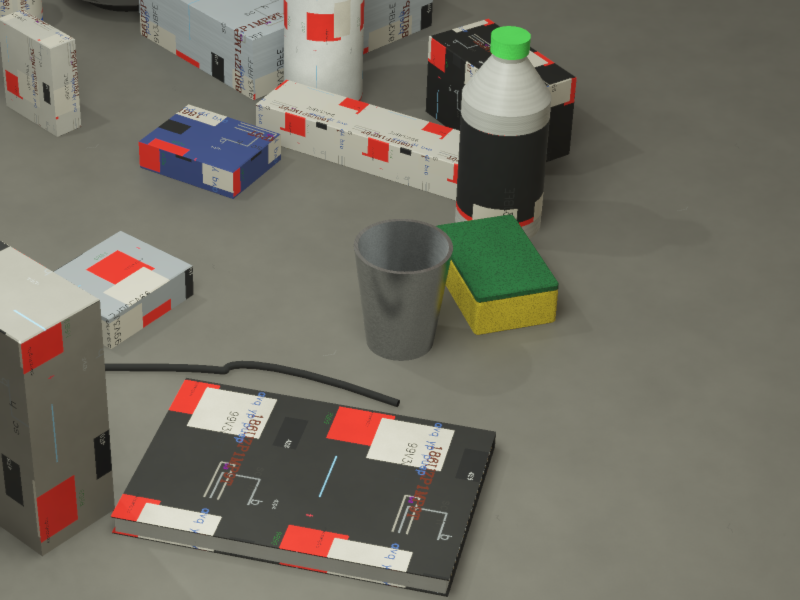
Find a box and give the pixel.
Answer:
(40,72)

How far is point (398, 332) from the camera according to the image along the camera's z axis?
140.3cm

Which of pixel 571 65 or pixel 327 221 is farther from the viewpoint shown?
pixel 571 65

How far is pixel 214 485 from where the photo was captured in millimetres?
1282

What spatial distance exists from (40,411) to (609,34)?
33.43 inches

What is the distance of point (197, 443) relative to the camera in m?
1.316

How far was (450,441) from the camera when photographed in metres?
1.326

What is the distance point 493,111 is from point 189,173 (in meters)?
0.274

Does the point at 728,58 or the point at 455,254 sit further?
the point at 728,58

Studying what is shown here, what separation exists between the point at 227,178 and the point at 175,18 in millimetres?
249

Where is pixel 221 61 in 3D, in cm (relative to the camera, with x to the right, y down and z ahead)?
(-15.9, -21.2, 173.9)

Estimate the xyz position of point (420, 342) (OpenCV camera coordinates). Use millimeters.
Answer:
(15, 31, 1416)

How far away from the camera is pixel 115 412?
4.474ft

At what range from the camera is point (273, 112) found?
5.407 ft

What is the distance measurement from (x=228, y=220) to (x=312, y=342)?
0.177 metres

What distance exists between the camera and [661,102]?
174.7 centimetres

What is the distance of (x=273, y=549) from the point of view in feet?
4.063

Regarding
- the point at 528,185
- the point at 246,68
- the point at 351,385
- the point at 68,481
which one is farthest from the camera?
the point at 246,68
